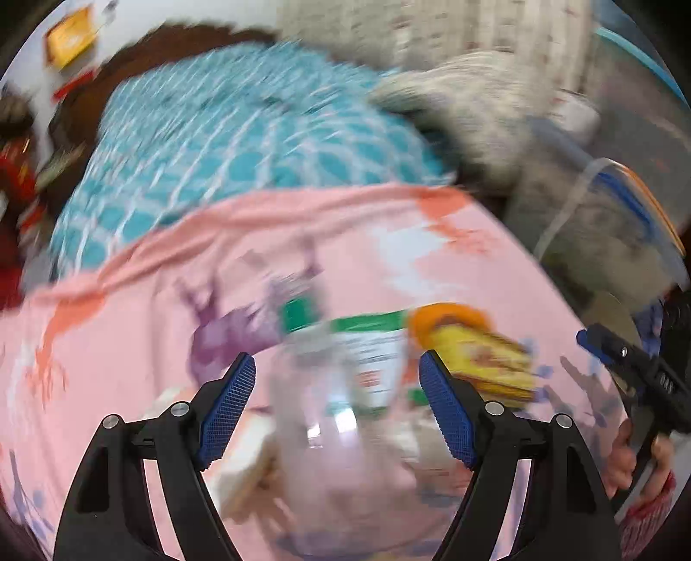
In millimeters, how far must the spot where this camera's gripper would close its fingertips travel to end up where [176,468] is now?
95

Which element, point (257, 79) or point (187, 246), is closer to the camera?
point (187, 246)

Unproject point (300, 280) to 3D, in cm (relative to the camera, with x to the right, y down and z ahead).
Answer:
(-4.1, -1.1, 27.8)

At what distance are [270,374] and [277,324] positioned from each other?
0.051m

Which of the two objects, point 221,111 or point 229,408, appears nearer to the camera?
point 229,408

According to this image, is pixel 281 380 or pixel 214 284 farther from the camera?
pixel 214 284

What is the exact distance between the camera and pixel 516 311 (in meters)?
0.268

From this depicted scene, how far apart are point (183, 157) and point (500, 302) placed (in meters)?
0.686

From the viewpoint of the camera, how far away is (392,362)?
0.223m

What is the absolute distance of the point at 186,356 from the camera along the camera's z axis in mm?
210

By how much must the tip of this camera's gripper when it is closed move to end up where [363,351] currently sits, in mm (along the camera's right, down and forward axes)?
(21, 18, 96)

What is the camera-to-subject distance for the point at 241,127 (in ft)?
1.913

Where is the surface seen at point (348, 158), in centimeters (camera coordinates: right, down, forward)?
(1.7, -24.0, 44.1)

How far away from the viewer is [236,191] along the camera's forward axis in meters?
0.350

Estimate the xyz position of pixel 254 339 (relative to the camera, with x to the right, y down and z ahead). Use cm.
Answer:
(-7.7, 4.5, 23.0)

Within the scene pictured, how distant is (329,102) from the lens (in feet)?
2.093

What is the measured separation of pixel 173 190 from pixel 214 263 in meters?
0.220

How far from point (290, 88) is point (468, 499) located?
3.691ft

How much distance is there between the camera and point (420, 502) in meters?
0.147

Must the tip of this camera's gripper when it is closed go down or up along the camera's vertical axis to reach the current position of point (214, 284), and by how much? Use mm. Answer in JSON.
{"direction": "up", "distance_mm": 41}

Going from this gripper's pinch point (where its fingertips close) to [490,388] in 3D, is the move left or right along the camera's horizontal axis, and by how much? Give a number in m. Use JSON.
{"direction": "right", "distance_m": 0.113}

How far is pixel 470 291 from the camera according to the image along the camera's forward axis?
283 millimetres

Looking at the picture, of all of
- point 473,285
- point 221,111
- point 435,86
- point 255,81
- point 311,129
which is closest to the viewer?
point 473,285

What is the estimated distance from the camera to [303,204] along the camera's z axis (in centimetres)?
34.7

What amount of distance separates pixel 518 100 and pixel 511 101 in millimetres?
25

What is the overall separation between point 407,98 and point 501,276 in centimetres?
44.2

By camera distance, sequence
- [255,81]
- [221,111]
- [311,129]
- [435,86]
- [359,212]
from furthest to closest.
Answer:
[255,81], [221,111], [311,129], [435,86], [359,212]
